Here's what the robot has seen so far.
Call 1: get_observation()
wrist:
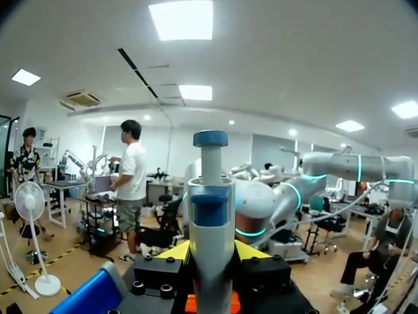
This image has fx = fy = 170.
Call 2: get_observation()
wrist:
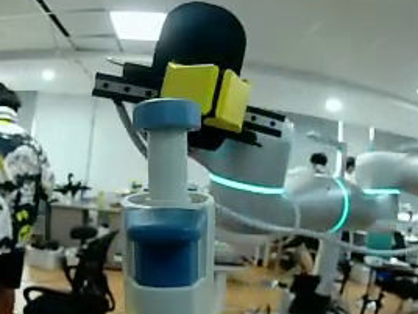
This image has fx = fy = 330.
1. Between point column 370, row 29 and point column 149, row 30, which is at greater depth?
Farther: point column 149, row 30
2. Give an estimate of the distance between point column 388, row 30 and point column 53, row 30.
I'd say 3.29 m.
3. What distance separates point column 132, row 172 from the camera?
Its depth is about 5.15 m.
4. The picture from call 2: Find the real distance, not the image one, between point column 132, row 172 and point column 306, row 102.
Roughly 2.94 m in a straight line.
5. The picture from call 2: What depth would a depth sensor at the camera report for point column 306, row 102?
The depth is 4.89 m.
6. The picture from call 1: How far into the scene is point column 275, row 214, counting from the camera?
0.42 m, roughly.
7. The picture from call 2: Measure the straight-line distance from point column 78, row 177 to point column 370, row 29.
Close to 4.58 m.
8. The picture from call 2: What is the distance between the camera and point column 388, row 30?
Looks like 2.52 m.
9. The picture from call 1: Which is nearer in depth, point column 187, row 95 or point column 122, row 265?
The closer one is point column 122, row 265.
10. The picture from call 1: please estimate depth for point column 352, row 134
Roughly 3.70 m.
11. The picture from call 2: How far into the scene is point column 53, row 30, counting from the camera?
Depth: 3.08 m.
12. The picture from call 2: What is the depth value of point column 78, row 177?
5.06 m, roughly.
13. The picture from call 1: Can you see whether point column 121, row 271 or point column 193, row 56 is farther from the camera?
That's point column 193, row 56.
